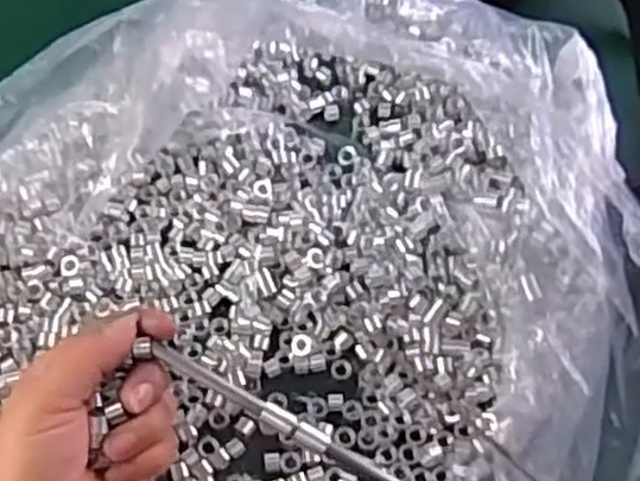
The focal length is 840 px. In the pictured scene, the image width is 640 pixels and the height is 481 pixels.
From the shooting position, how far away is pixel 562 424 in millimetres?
458

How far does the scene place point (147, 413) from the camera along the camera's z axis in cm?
39.2

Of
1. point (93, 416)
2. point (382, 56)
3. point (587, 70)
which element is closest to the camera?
point (93, 416)

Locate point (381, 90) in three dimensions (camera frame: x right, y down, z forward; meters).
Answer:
(0.042, -0.102, 0.594)

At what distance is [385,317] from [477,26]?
0.22 meters

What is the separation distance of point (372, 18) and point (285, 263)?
0.648 ft

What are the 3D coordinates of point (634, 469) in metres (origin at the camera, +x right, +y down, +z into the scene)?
(0.172, 0.126, 0.461)

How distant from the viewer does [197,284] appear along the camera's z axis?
0.52 m

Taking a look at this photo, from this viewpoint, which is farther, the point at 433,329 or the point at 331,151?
the point at 331,151

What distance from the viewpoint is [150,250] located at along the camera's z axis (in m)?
0.53

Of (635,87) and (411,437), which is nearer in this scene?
(411,437)

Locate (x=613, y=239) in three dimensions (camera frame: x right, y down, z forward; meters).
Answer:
(0.158, 0.000, 0.468)

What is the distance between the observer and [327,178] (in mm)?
559

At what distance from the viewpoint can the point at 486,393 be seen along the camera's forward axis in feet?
1.55

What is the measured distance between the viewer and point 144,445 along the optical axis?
1.279 feet

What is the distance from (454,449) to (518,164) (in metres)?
0.18

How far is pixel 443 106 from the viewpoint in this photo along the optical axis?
57.8 cm

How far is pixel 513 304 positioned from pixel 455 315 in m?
0.03

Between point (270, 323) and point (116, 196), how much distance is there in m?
0.13

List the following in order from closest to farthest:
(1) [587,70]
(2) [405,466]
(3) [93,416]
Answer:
(3) [93,416] → (2) [405,466] → (1) [587,70]

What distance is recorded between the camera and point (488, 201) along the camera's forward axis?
52.7 cm

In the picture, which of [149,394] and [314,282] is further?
[314,282]

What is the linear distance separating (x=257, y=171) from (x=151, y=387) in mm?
195
